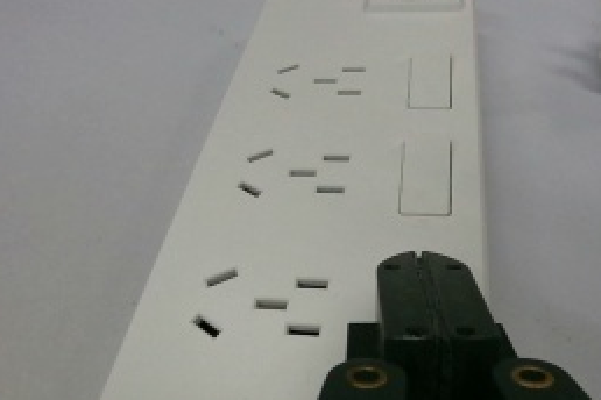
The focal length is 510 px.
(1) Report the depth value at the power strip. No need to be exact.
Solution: Roughly 142mm.
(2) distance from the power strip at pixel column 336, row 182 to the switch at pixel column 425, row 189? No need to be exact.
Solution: Roughly 25mm.
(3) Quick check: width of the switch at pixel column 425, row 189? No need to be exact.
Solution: Roughly 14mm.
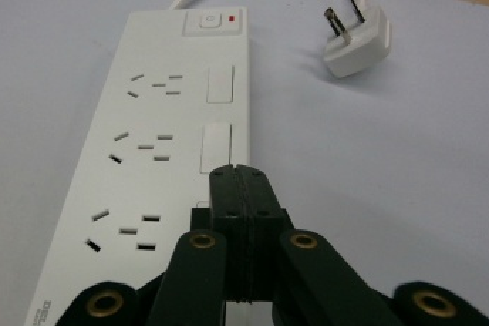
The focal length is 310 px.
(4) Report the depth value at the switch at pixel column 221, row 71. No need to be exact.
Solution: Roughly 178mm.
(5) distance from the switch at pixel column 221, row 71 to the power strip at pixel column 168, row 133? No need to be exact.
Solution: Roughly 51mm.
